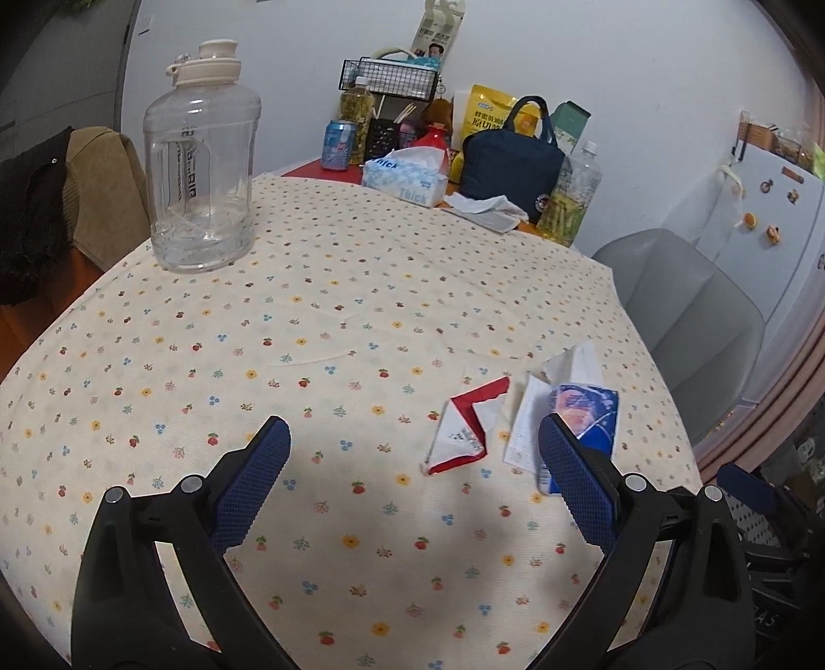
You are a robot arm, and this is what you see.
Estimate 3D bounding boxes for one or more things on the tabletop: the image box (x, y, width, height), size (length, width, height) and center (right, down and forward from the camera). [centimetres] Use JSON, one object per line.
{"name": "red and white wrapper", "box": [425, 377, 85, 98], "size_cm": [7.3, 3.5, 1.7], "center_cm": [3.5, 5.8, 19.6]}

